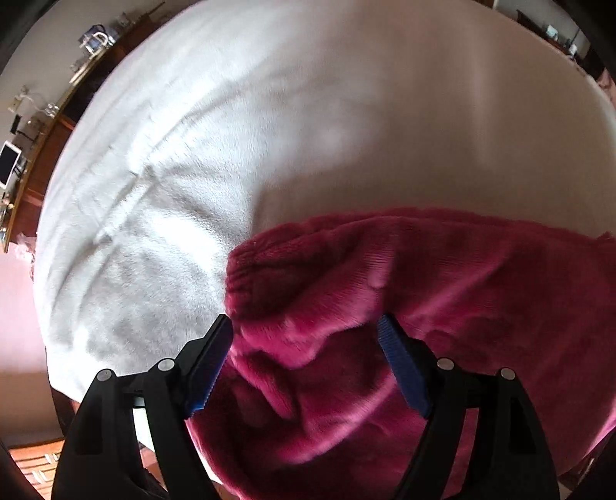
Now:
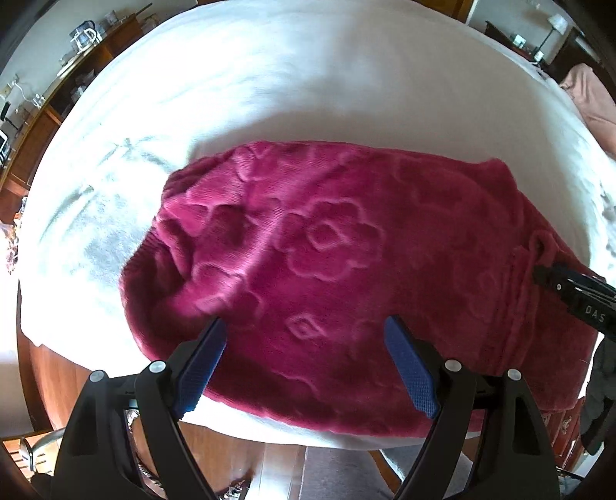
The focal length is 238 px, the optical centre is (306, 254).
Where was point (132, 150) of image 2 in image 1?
[157, 188]
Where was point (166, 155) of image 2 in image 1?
[211, 202]
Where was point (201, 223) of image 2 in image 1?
[306, 353]
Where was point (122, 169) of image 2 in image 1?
[147, 216]
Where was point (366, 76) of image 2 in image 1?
[484, 99]
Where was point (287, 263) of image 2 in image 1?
hidden
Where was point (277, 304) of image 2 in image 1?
[405, 434]
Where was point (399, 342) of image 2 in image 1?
on the gripper
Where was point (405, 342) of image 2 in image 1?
on the gripper
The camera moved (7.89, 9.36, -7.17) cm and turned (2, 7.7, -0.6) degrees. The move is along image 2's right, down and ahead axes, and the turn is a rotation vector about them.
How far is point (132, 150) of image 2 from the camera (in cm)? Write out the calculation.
Same point in image 1: (157, 188)
Lens distortion: too large to triangulate
Depth ≈ 27.0 cm
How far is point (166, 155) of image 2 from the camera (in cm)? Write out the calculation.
Same point in image 1: (211, 202)
Lens distortion: too large to triangulate
Depth ≈ 26.3 cm
